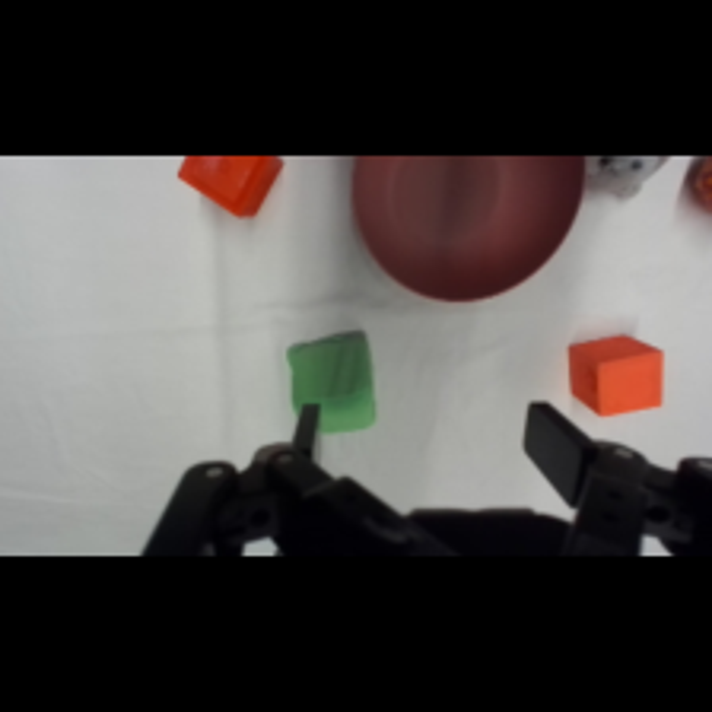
Q1. Which object lies further away from the lens, the small orange-red cube at pixel [615, 373] or the surface at [195, 414]?
A1. The surface at [195, 414]

Q2. Give me the depth of the green triangle at pixel [332, 383].
A2. 366 mm

Q3. In terms of depth, which comes first from the camera: the surface at [570, 214] or the pink bowl at pixel [465, 224]?
A3. The surface at [570, 214]

Q4. how far apart the small orange-red cube at pixel [615, 373] and the orange block at pixel [233, 179]
A4. 362 mm

Q5. how far away is the surface at [519, 421] from the camera in this shot
A5. 418 mm

Q6. Is the orange block at pixel [233, 179] or is the surface at [109, 198] the farther one from the camera?
A6. The surface at [109, 198]

Q7. What's the depth of the surface at [192, 506] in this frame?
A7. 88 mm

Q8. Using depth, how far is the green triangle at pixel [332, 383] from the pink bowl at pixel [465, 224]?
A8. 191 mm

